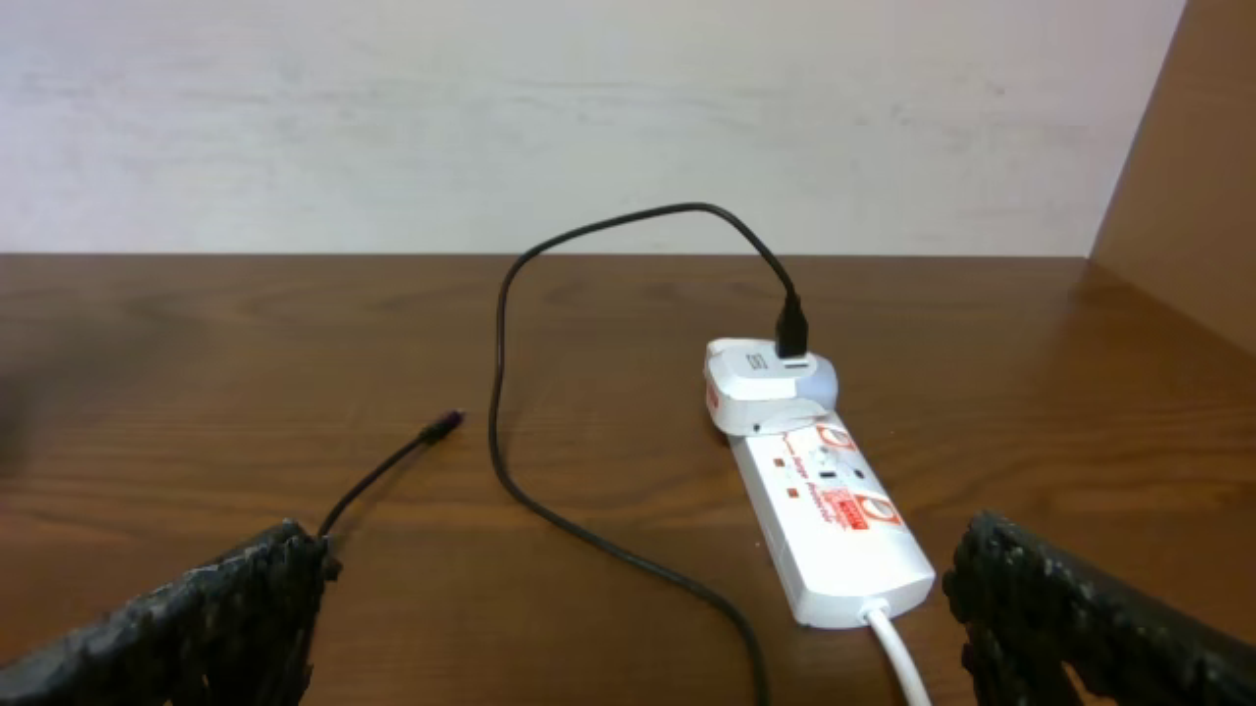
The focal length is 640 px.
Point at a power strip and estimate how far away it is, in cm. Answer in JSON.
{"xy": [848, 557], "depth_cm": 27.4}
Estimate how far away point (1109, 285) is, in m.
0.56
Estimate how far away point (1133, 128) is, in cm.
57.7
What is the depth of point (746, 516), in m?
0.33
